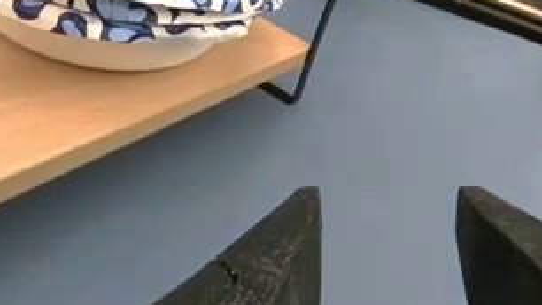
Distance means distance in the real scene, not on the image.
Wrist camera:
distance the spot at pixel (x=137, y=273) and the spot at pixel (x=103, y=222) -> 3.5 cm
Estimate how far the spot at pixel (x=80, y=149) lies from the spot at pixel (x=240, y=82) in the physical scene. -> 10.9 cm
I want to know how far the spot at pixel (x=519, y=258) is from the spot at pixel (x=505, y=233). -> 0.7 cm
